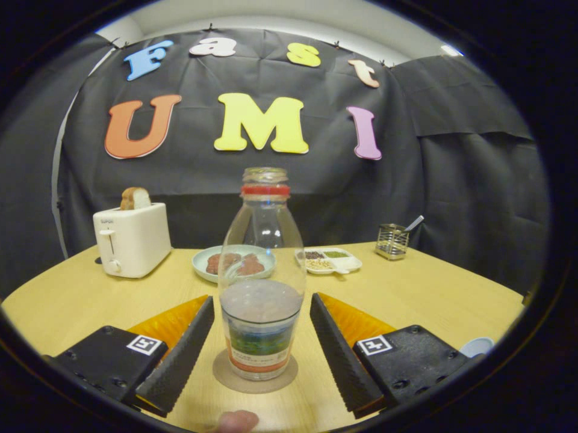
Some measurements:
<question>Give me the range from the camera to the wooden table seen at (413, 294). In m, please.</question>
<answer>0.325 metres</answer>
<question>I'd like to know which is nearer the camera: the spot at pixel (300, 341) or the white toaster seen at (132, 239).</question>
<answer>The spot at pixel (300, 341)</answer>
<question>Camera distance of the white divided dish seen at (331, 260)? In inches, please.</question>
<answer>19.7 inches</answer>
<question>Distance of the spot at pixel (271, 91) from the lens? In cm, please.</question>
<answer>64.0 centimetres</answer>
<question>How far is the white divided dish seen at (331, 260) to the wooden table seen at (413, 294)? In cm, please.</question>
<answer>24.2 centimetres</answer>
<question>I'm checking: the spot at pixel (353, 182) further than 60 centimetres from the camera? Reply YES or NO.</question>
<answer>YES</answer>
